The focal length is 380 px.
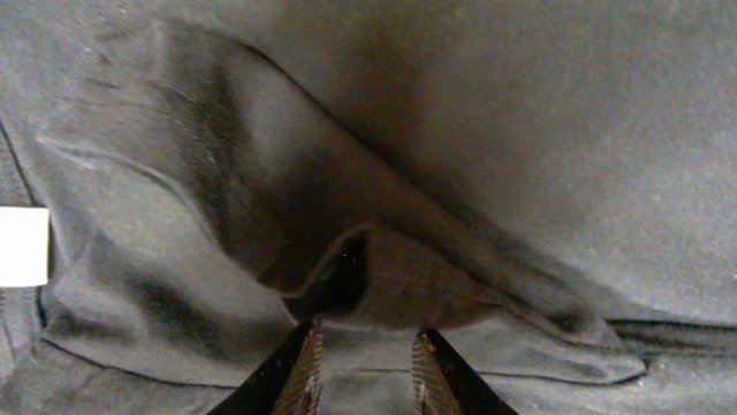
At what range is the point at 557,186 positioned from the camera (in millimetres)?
102

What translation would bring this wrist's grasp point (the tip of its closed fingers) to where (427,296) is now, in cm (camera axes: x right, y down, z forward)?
(1.7, -0.9, 0.9)

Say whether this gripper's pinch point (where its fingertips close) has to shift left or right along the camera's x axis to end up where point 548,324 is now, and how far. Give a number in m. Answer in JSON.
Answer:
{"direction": "right", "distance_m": 0.051}

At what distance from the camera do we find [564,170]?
101 mm

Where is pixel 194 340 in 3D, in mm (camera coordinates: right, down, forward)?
(-56, 42, 118)

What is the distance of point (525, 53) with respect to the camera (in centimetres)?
9.4

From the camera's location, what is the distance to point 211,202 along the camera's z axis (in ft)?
0.303

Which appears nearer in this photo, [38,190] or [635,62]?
[635,62]

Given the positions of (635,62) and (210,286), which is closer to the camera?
(635,62)

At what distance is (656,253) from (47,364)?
0.193 metres

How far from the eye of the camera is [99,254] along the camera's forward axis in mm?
123

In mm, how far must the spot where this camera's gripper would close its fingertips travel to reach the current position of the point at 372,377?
38

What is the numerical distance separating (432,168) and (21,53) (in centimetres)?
12.7

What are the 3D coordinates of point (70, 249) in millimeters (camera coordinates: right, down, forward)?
(-101, 14, 125)

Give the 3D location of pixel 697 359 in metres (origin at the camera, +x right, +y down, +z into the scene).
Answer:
(0.092, 0.042, 0.104)

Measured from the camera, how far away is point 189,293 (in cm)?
12.1

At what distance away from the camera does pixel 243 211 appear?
0.324 feet

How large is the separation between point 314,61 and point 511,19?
5.0 cm

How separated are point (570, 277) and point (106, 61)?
0.142 meters

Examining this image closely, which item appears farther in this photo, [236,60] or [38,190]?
[38,190]

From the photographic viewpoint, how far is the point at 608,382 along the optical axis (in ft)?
0.347

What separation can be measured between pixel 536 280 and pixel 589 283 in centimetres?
1.6

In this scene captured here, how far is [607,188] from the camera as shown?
0.334 ft

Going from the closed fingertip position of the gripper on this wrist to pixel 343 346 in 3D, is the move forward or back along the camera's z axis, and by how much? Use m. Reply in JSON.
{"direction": "forward", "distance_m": 0.022}

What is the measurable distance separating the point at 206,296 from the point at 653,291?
0.451 feet
